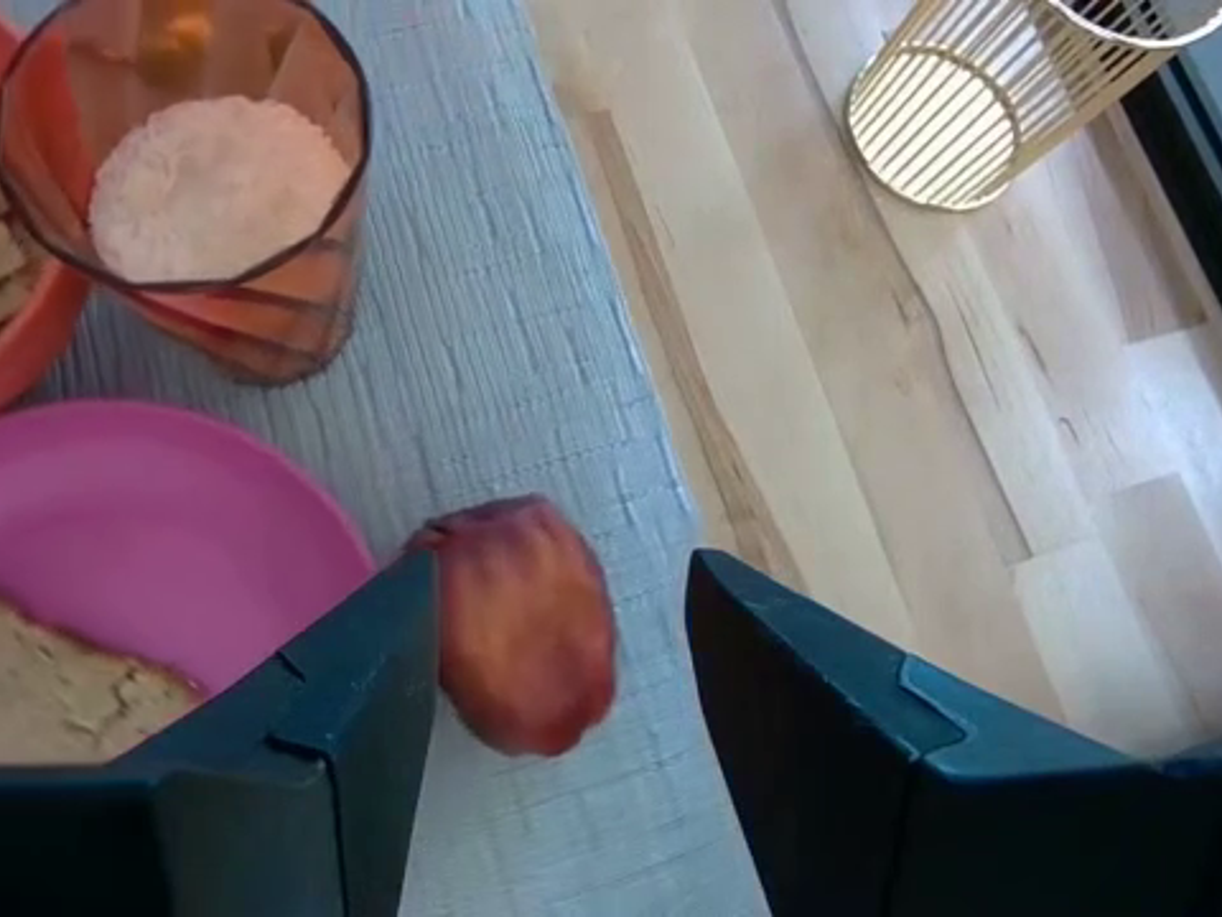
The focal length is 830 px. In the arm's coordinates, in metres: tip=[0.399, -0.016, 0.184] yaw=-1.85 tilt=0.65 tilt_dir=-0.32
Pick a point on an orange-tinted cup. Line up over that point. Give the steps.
Orange-tinted cup: at (115, 59)
Where the gripper would land: (514, 668)
Gap right in the picture ≈ -0.109 m
Gap up in the picture ≈ 0.145 m
Picture right, in the arm's axes = (cos(yaw), sin(yaw)) = (cos(-1.85), sin(-1.85)) = (-0.276, -0.961)
Picture up, in the arm's axes = (-sin(yaw), cos(yaw)) = (0.961, -0.276)
Move = gap right × picture right + gap up × picture up = -0.109 × (-0.276, -0.961) + 0.145 × (0.961, -0.276) = (0.169, 0.065) m
Target = tip + move = (0.399, -0.016) + (0.169, 0.065) = (0.568, 0.049) m
Distance to move = √(0.169² + 0.065²) = 0.181 m
Already lined up (within 0.02 m)? 0.181 ≥ 0.02, so no
